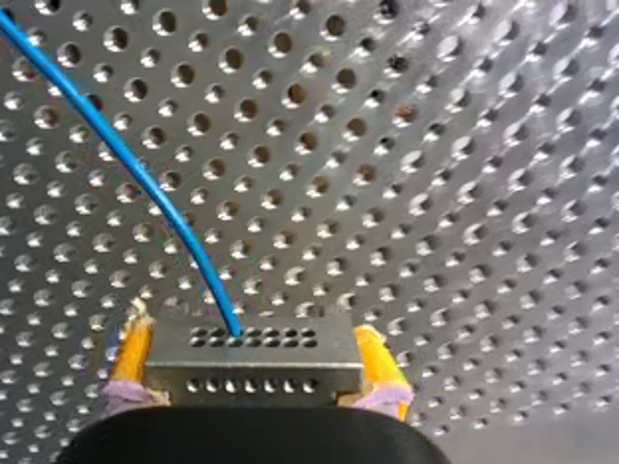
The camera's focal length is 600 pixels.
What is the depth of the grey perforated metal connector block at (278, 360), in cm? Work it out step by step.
Physical span ≈ 4.0 cm
Opposite edges: (149, 359), (360, 362)
Span in pixels = sqrt((360 - 149)^2 + (362 - 359)^2) = 211 px
Depth = focal length * physical span / span in pixels = 600 * 4.0 / 211 = 11.4 cm
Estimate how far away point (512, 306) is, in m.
0.277
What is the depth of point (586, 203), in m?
0.251
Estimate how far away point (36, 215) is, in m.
0.270
